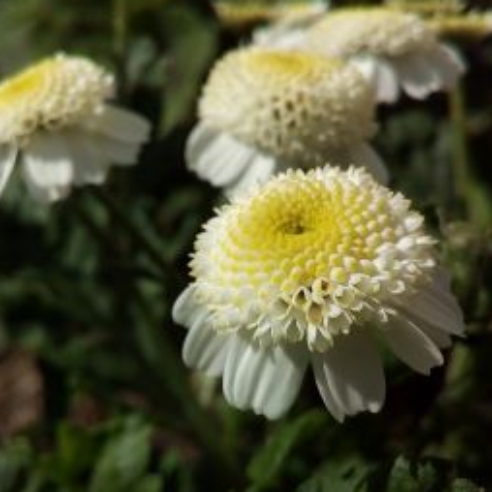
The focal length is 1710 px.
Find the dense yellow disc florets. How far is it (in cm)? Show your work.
Pixel: (310, 256)
Opposite edges: (194, 279), (432, 239)
Apparent size = √((432 − 194)² + (279 − 239)²) = 241 px
Actual size ≈ 1.5 cm
Distance from the camera = focal length × actual size / apparent size = 1710 × 1.5 / 241 = 10.6 cm
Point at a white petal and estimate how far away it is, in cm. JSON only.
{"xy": [349, 376], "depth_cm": 10.8}
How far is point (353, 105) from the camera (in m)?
0.129
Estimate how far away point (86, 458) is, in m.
0.152
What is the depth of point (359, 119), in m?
0.130
